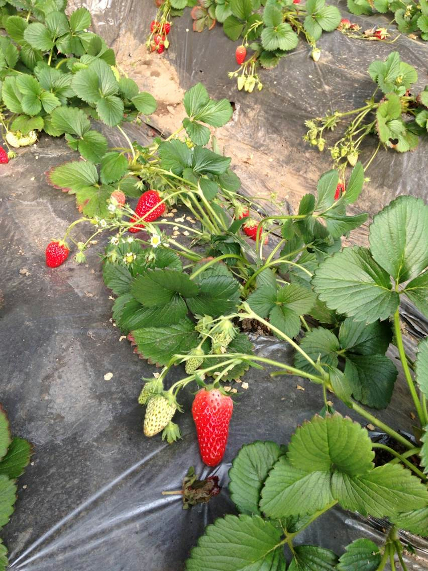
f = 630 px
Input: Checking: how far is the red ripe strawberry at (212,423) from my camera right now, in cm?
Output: The camera is 46.8 centimetres from the red ripe strawberry at (212,423).
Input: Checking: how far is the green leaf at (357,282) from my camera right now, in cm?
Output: The camera is 46.4 centimetres from the green leaf at (357,282).
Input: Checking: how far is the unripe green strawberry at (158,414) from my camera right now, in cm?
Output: The camera is 47.3 centimetres from the unripe green strawberry at (158,414).
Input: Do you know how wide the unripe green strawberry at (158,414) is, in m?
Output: Close to 0.020 metres.
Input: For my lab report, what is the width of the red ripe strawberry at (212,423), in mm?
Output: 26 millimetres
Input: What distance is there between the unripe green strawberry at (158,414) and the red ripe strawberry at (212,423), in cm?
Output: I get 4.1 centimetres.
